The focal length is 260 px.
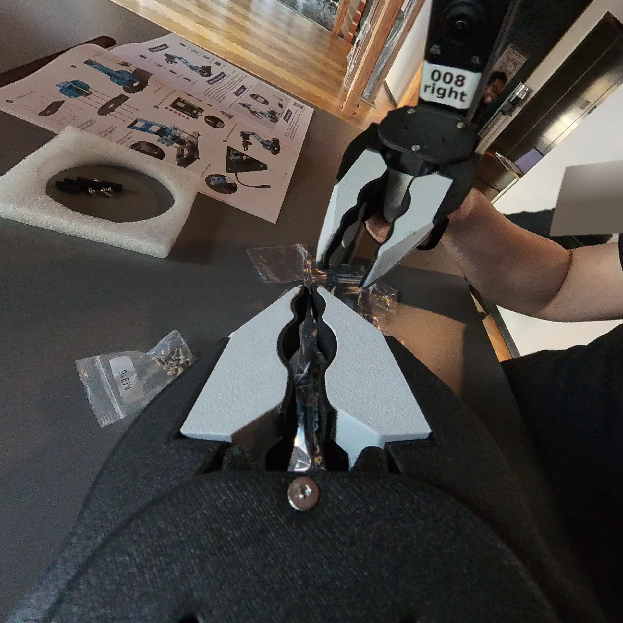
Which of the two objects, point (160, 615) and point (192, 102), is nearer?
point (160, 615)

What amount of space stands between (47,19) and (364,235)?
20.23 inches

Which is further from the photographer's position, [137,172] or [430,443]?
[137,172]

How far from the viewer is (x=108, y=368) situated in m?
0.150

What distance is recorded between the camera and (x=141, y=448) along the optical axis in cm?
6.2

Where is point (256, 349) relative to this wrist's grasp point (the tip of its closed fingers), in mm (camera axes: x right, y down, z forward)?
(-19, 27, -62)

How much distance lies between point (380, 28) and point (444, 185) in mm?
4716

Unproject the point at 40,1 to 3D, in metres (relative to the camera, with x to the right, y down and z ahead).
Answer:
(-0.381, -0.435, 0.367)

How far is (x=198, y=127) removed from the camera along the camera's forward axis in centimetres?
33.6

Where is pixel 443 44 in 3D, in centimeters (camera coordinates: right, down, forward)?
(8.2, -16.7, 16.3)

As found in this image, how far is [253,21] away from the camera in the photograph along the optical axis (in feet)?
14.639

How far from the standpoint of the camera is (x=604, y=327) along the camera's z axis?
5.193 feet

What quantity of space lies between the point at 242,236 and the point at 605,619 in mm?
435

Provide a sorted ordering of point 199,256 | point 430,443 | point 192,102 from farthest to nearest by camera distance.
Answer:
point 192,102 > point 199,256 > point 430,443

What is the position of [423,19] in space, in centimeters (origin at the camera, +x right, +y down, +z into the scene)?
(166.9, -436.2, 390.2)

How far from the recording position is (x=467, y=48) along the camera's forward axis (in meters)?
0.159

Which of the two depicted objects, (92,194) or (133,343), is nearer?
(133,343)

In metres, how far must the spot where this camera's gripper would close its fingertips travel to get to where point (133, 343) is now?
0.127

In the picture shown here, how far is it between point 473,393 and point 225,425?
0.292m

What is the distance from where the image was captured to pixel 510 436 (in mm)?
263

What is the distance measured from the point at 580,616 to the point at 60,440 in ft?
0.654

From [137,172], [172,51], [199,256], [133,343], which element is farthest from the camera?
[172,51]

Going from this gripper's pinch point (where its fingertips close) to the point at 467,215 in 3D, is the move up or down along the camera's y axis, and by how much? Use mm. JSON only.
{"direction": "up", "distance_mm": 89}

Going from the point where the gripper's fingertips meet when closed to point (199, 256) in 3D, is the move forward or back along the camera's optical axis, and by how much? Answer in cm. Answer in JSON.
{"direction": "forward", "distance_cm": 8.4}

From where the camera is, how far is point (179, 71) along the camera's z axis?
1.332ft

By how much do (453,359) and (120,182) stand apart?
386 millimetres

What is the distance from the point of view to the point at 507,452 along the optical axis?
250 mm
